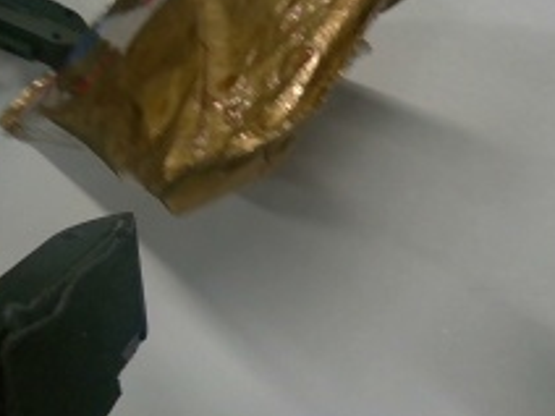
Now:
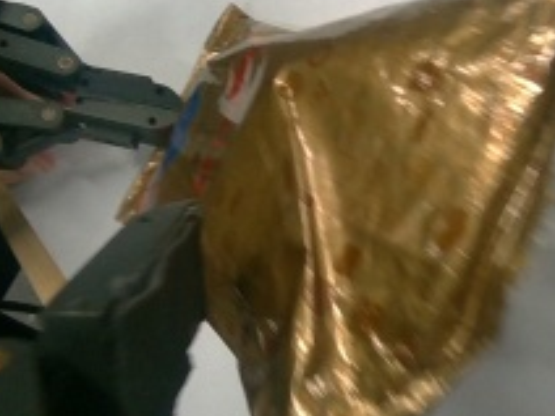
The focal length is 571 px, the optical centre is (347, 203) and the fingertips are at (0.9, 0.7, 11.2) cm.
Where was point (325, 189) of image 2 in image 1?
[219, 40]
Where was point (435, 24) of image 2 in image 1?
out of view
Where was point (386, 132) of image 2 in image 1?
[268, 8]
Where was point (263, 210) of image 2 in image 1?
[167, 55]
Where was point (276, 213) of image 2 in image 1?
[178, 55]
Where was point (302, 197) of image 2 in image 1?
[201, 44]
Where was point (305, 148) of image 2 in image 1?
[208, 17]
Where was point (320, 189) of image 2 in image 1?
[215, 40]
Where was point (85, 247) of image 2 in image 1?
out of view
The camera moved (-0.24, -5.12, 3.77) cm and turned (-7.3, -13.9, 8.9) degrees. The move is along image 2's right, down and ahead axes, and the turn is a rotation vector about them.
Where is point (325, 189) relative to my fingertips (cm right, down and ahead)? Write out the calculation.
In image 1: (219, 40)
Lens distortion: small
With the camera's turn undone = (219, 40) rotated by (7.3, 13.9, -8.9) degrees = (327, -24)
Parallax in y = -24 - 189 = -213 px
Pixels from centre = -24 - 203 = -227 px
Depth = (focal length * move down - pixels from centre * move ahead) / parallax = (571 * (-5.12) - (-227) * 3.77) / (-213) = (-2923.52 - (-855.79)) / (-213) = -2067.73 / (-213) = 9.7 cm
Right of the camera = (x - centre x) * depth / focal length = (325 - 347) * 9.7 / 571 = -0.4 cm
Down from the camera = (y - centre y) * depth / focal length = (189 - 203) * 9.7 / 571 = -0.2 cm
From the fingertips = (right, down, depth) - fingertips = (-0.4, -0.2, 9.7) - (0.9, 0.7, 11.2) = (-1.3, -0.9, -1.5) cm
If I closed now, would that point be between the fingertips? maybe
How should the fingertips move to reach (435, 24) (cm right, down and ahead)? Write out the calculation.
In image 1: out of view, so can't triangulate
Depth by eye ≈ 8.1 cm
Right of the camera = (x - centre x) * depth / focal length = (435 - 347) * 8.1 / 571 = 1.2 cm
Down from the camera = (y - centre y) * depth / focal length = (24 - 203) * 8.1 / 571 = -2.5 cm
From the fingertips = (right, down, depth) - fingertips = (1.2, -2.5, 8.1) - (0.9, 0.7, 11.2) = (0.3, -3.2, -3.1) cm
If I closed now, would that point be between the fingertips? no
